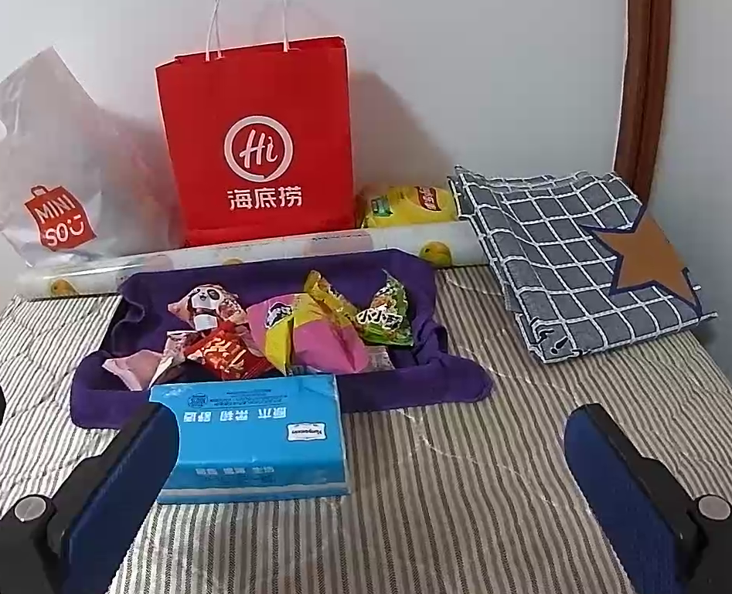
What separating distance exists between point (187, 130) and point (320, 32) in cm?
23.2

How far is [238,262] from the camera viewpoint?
557 millimetres

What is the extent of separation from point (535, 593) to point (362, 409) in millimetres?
216

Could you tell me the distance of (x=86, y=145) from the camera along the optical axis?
18.97 inches

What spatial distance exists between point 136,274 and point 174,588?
0.383 metres

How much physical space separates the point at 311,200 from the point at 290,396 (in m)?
0.304

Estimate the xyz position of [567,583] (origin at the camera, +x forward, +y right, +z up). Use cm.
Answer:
(26.7, 13.9, -20.2)

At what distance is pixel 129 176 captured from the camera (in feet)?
1.809

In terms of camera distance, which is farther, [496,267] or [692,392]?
[496,267]

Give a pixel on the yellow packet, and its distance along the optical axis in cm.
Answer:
[411, 206], 64.8 cm

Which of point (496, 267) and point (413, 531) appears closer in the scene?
point (413, 531)

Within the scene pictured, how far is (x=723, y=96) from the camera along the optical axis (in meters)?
0.460

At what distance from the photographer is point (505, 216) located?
557mm

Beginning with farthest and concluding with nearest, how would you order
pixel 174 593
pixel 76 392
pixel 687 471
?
pixel 76 392 > pixel 687 471 > pixel 174 593

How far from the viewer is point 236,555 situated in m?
0.298

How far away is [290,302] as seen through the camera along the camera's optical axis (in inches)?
16.48

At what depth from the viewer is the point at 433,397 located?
41.6cm

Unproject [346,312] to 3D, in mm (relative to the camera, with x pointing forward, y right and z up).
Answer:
(473, -19, -15)
